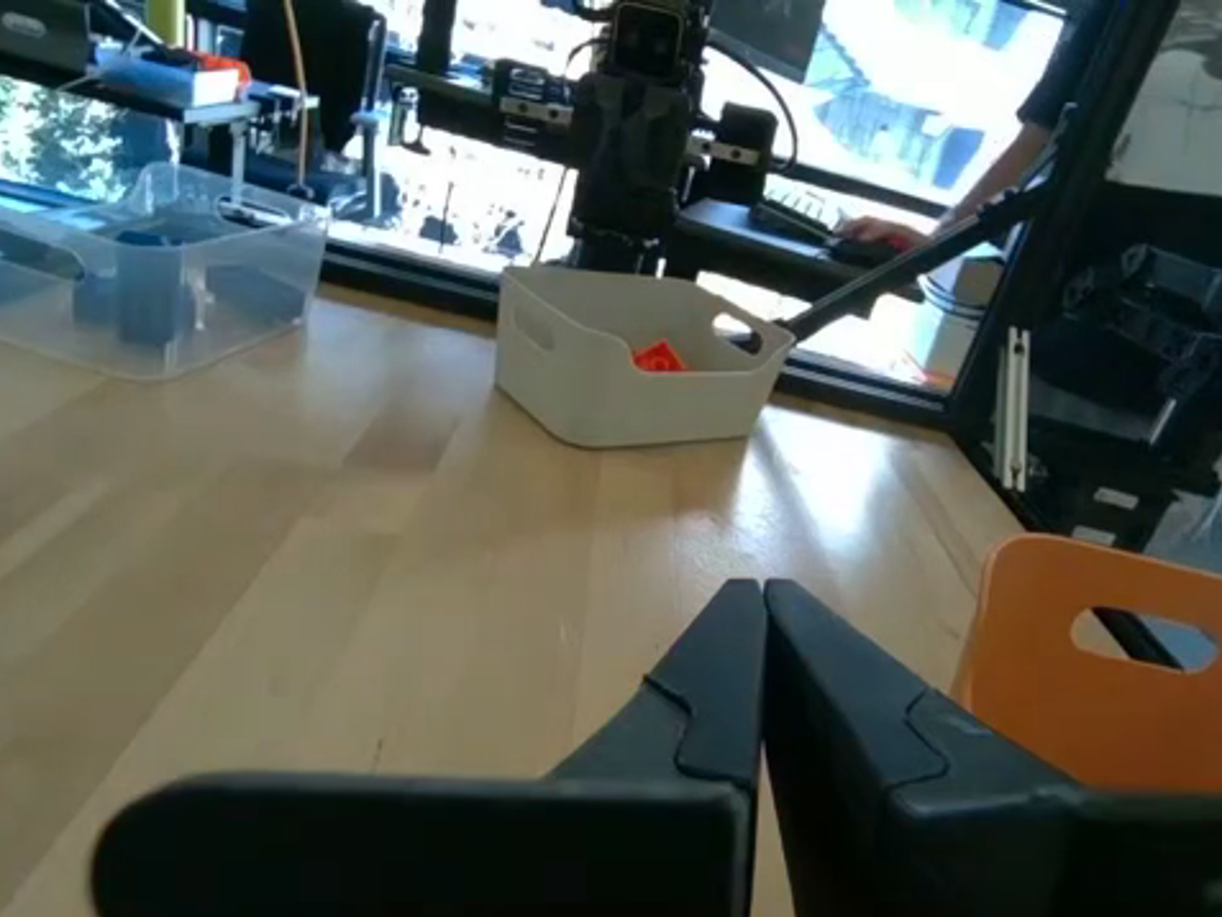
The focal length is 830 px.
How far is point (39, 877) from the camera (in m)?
0.22
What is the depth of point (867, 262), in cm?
117.0
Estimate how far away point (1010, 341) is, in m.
0.78
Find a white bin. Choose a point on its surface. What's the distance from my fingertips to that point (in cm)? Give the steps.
Where the fingertips would meet: pixel (753, 613), depth ≈ 11.0 cm
White bin: pixel (546, 349), depth ≈ 56.3 cm
Ahead = object depth − fingertip depth = 56.3 − 11.0 = 45.3 cm
Right of the fingertips ≈ -9.8 cm
Down from the fingertips ≈ -10.0 cm
Straight-line distance = √(ahead² + right² + down²) = √(45.3² + (-9.8)² + (-10.0)²) = 47.4 cm
